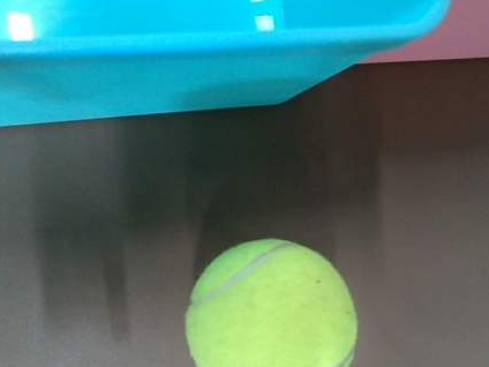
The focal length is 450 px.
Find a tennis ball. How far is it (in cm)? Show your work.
Pixel: (272, 327)
Edges: (190, 303), (354, 348)
Size in pixels = sqrt((354 - 190)^2 + (348 - 303)^2) = 170 px
Physical size ≈ 6.1 cm
Distance = focal length * physical size / size in pixels = 450 * 6.1 / 170 = 16.1 cm
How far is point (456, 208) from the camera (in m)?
0.229
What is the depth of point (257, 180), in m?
0.208
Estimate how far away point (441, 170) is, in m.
0.227
